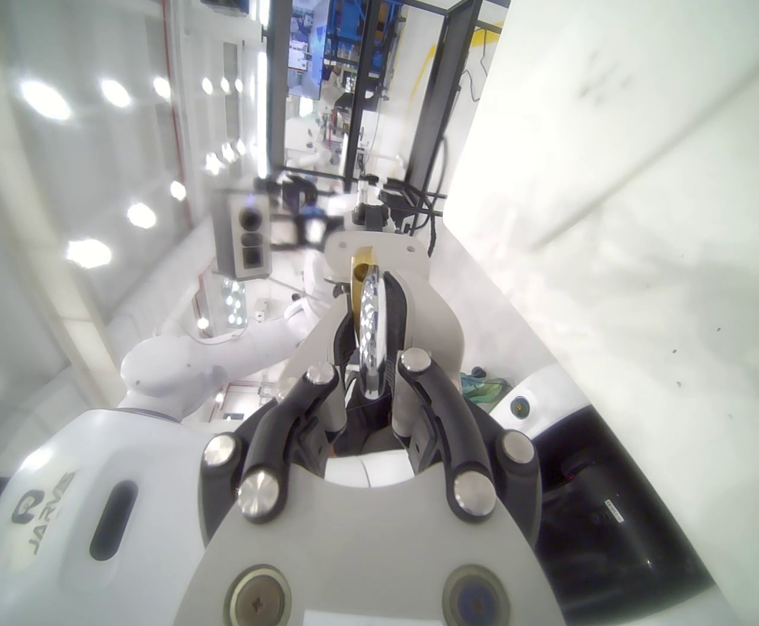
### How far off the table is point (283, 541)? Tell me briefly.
Point (283, 541) is 232 millimeters above the table.

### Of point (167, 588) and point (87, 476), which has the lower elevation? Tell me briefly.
Of point (167, 588) and point (87, 476), point (167, 588) is lower.

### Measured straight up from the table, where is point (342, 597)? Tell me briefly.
Relative to the table, the height of point (342, 597) is 222 millimeters.

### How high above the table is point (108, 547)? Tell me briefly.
Measured up from the table, point (108, 547) is at 399 millimeters.

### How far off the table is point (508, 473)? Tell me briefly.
Measured up from the table, point (508, 473) is at 182 millimeters.

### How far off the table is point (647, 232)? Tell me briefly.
Point (647, 232) is 0 millimeters above the table.

